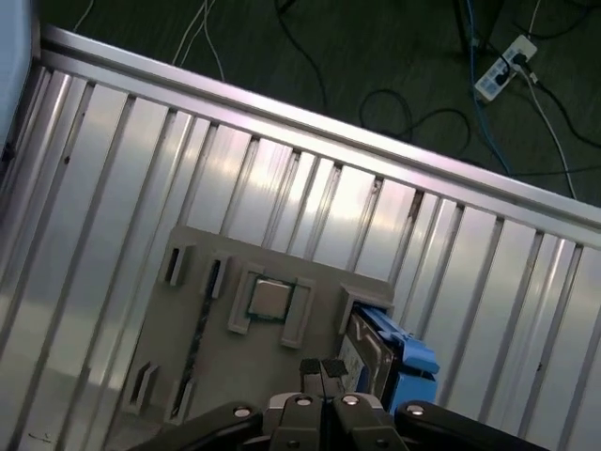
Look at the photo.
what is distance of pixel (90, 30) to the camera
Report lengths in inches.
47.0 inches.

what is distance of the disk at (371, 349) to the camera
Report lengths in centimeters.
21.7 centimeters.

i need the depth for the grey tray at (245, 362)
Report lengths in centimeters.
32.8 centimeters.

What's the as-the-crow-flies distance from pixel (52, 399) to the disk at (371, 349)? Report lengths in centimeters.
30.1 centimeters.

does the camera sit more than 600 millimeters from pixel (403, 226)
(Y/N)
N.

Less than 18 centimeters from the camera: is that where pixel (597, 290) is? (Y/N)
N.

